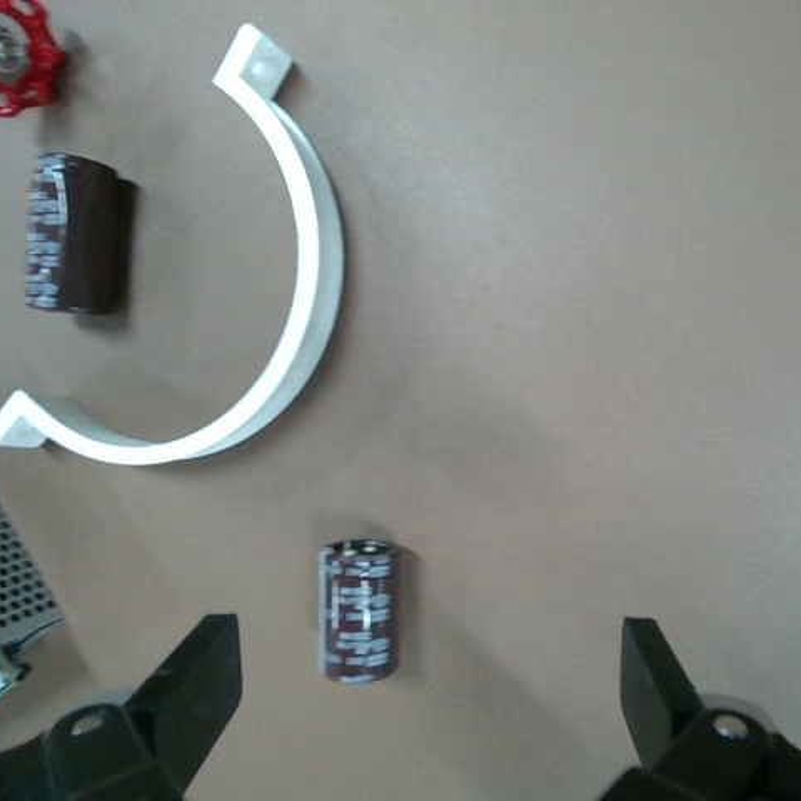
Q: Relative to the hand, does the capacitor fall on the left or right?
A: Left
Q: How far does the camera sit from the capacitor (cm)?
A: 23.3cm
